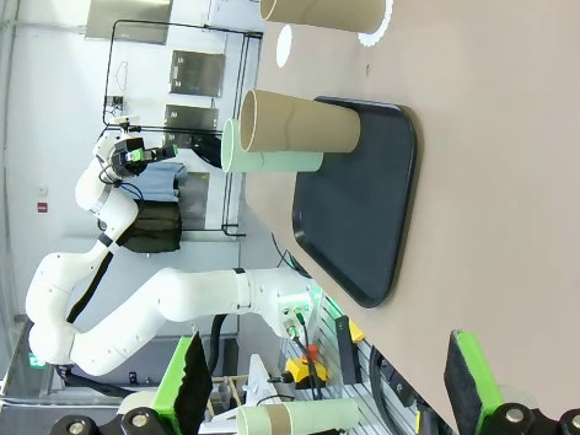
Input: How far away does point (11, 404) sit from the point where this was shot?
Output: 3.134 m
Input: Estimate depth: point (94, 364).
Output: 0.948 m
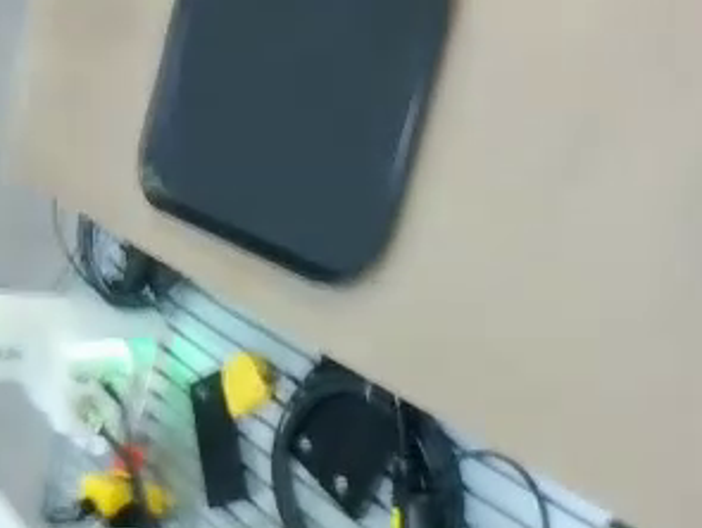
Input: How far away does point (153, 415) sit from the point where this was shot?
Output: 1.041 m
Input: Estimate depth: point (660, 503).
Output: 0.441 m
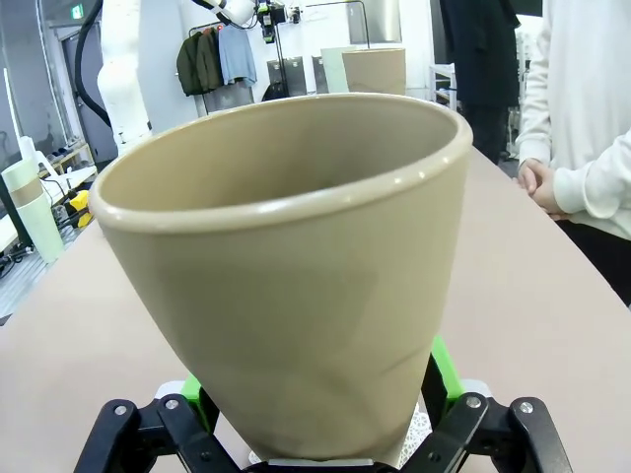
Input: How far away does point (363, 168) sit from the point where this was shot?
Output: 0.106 m
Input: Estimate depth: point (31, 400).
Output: 0.196 m
